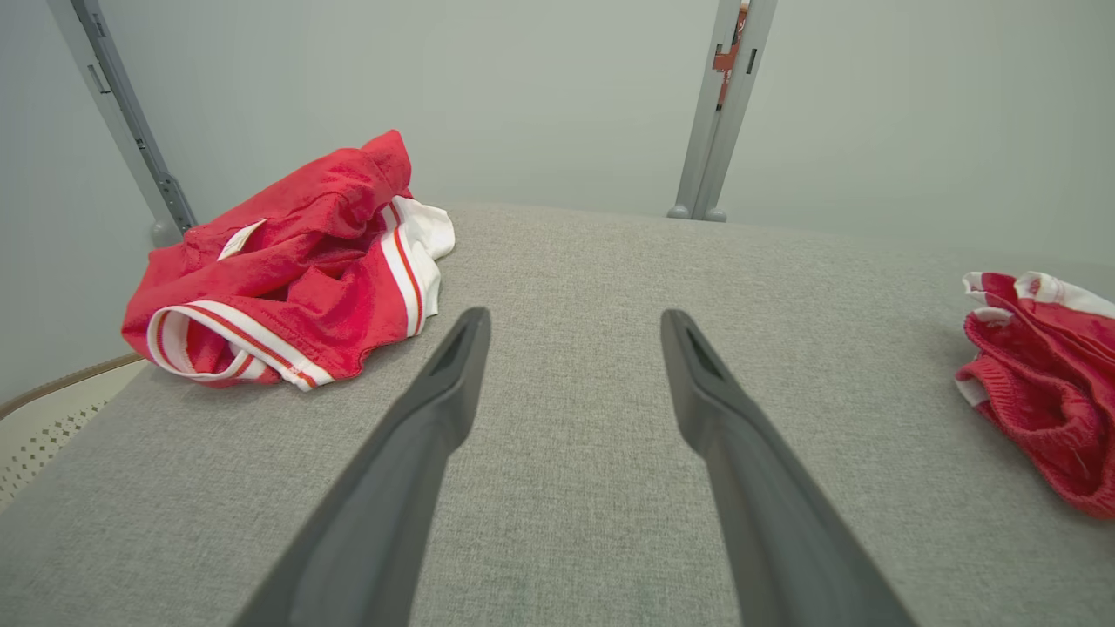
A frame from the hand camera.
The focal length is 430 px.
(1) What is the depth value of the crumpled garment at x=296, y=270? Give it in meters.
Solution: 0.253 m
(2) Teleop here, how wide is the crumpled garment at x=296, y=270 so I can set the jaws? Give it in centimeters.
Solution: 21.4 cm
